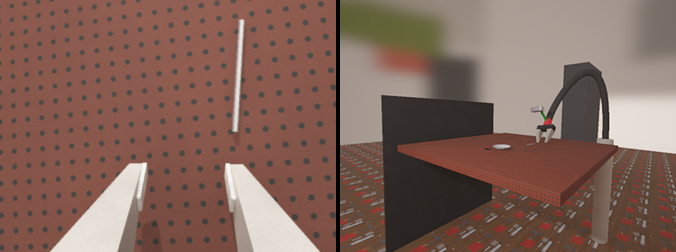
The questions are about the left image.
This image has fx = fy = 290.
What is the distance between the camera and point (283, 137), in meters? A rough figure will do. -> 0.16 meters
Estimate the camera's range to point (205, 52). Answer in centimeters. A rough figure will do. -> 17 centimeters
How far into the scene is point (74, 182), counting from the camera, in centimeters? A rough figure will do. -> 18 centimeters
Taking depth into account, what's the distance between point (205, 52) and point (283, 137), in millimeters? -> 66 millimeters
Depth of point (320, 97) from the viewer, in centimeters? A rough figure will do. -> 16 centimeters
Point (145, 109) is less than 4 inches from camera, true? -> No
